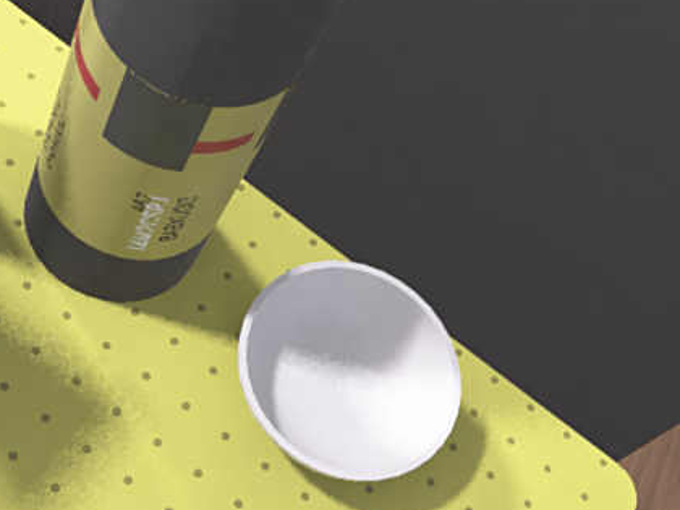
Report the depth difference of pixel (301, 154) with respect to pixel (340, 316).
approx. 296 mm

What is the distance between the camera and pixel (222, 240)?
approx. 596 mm

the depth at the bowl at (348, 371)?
approx. 584 mm

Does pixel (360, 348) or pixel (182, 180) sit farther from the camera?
pixel (360, 348)

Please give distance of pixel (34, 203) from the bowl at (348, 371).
approx. 148 mm

